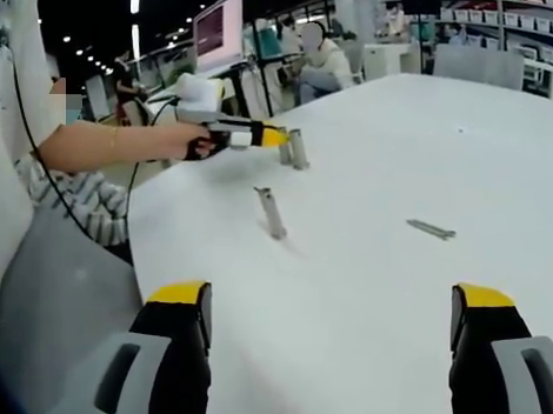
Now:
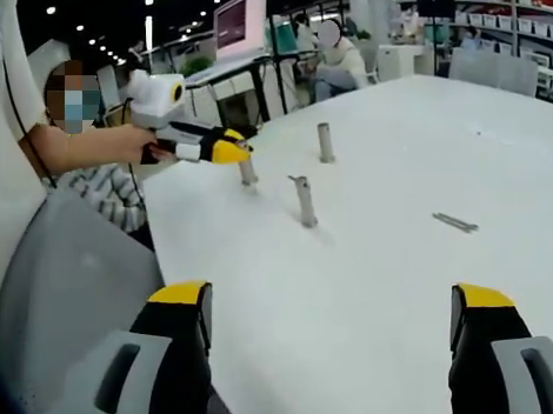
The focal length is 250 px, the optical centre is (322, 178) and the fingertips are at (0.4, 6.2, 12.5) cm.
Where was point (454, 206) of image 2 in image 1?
[433, 212]
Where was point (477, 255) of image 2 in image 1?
[458, 260]
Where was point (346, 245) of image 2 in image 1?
[315, 257]
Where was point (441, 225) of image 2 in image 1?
[417, 232]
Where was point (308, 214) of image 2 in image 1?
[276, 226]
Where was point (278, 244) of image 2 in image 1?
[249, 257]
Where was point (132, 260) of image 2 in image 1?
[112, 275]
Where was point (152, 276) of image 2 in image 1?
[130, 291]
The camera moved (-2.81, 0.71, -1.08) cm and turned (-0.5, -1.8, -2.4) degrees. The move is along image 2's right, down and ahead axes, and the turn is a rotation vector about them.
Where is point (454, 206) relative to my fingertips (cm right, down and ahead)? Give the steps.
Match in image 1: (433, 212)
Lens distortion: too large to triangulate
Depth: about 28.2 cm
Right of the camera: about 16.5 cm
Down from the camera: about 3.5 cm
Offset = (right, down, depth) - fingertips = (16.5, 3.5, 28.2) - (0.4, 6.2, 12.5) = (16.1, -2.7, 15.7) cm
Between the fingers? no
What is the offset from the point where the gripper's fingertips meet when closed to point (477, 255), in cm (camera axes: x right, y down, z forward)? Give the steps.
Match in image 1: (458, 260)
Lens distortion: too large to triangulate
Depth: about 21.3 cm
Right of the camera: about 15.8 cm
Down from the camera: about 8.0 cm
Offset = (right, down, depth) - fingertips = (15.8, 8.0, 21.3) - (0.4, 6.2, 12.5) = (15.4, 1.8, 8.8) cm
Between the fingers? no
